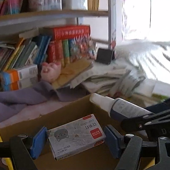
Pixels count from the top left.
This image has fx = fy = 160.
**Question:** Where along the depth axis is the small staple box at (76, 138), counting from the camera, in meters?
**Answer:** 0.141 meters

